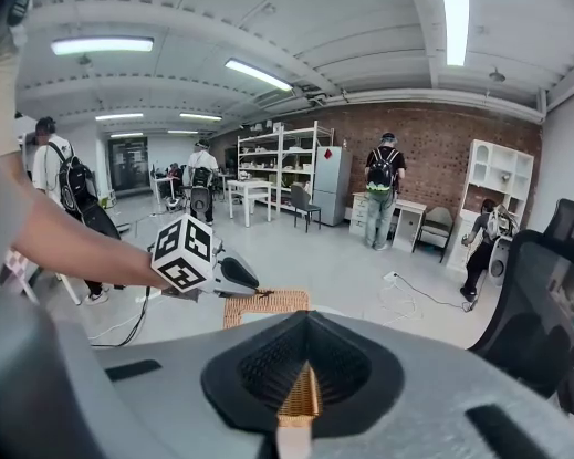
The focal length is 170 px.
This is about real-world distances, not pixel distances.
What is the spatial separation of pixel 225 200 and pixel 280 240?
3.505m

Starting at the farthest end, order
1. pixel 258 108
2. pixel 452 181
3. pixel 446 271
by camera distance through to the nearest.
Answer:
pixel 258 108 > pixel 452 181 > pixel 446 271

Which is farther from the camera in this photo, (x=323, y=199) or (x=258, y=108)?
(x=258, y=108)

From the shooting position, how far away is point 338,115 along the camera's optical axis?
3.087 m

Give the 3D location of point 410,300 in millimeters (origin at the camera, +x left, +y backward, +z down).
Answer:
(-1222, -1327, 721)

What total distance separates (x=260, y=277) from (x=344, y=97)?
3336 millimetres

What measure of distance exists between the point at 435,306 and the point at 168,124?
8.608m

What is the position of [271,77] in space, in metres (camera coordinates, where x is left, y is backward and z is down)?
(0.309, -2.114, -2.390)

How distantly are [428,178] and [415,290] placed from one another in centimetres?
200.8

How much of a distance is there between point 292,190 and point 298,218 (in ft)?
3.369

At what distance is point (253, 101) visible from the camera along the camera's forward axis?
3.590 meters

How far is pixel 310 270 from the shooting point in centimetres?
190.9

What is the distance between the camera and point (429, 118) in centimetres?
189.7

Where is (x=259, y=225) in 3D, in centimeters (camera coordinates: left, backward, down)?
(55.1, -331.1, -8.8)

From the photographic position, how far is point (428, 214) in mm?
2244

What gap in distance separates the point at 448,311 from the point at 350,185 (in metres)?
2.895

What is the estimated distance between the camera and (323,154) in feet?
9.801

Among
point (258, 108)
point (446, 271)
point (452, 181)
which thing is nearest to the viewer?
point (446, 271)

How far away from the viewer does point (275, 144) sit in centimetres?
442.8

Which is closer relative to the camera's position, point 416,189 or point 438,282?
point 438,282

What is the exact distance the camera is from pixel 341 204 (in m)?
3.307

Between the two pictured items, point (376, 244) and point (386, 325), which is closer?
point (386, 325)

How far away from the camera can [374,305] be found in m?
1.326
